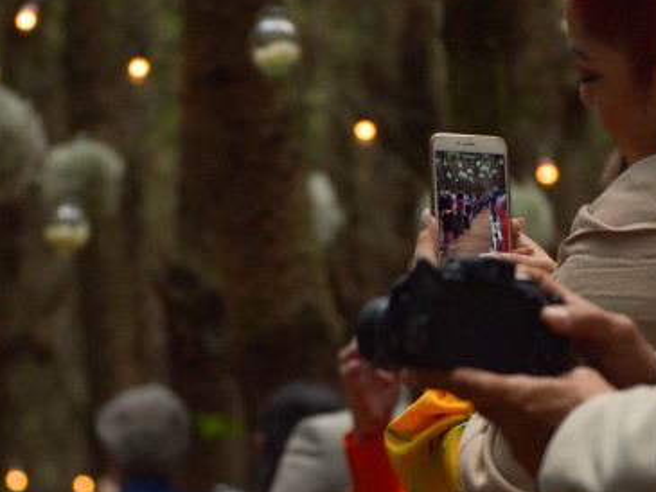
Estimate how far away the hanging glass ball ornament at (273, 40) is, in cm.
764.8
